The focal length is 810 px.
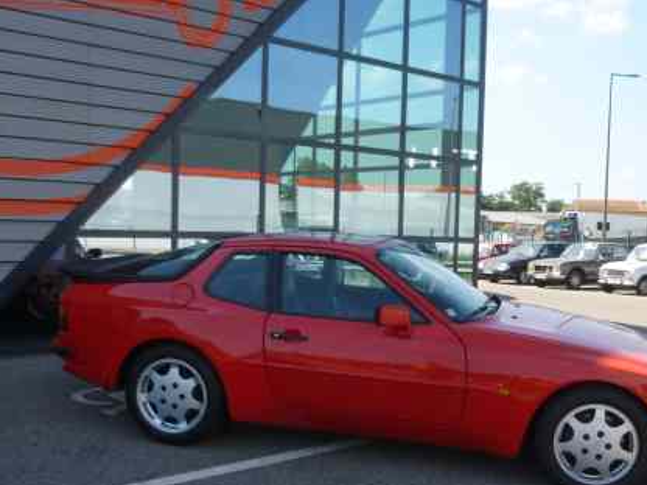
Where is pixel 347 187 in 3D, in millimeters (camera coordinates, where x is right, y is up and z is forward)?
(349, 772, 11510)

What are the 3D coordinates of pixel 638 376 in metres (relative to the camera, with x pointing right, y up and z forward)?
(1.67, -0.71, 4.13)

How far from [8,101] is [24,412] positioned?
358 centimetres

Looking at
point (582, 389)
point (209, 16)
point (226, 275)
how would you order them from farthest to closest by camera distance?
point (209, 16) → point (226, 275) → point (582, 389)

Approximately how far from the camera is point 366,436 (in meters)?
4.71

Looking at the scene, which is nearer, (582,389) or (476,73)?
(582,389)

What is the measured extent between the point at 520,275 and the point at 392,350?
79.7ft

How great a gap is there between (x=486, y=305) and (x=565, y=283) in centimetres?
2292

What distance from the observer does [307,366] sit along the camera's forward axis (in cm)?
469

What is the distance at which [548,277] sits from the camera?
26759 millimetres

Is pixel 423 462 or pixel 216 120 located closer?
pixel 423 462

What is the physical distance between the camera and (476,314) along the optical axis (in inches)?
189

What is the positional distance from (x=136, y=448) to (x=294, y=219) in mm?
6121

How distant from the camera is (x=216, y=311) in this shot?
5.00 meters

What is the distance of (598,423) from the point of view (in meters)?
4.19

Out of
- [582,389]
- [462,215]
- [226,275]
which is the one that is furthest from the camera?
[462,215]

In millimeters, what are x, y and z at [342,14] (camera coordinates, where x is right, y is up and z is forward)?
(283, 3123, 11421)

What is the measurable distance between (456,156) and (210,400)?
8917 millimetres

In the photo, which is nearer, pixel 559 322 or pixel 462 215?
pixel 559 322

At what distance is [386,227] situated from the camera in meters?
11.9

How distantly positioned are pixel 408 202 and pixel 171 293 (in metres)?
7.52

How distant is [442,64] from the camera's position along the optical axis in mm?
12951

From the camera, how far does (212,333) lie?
4944 mm
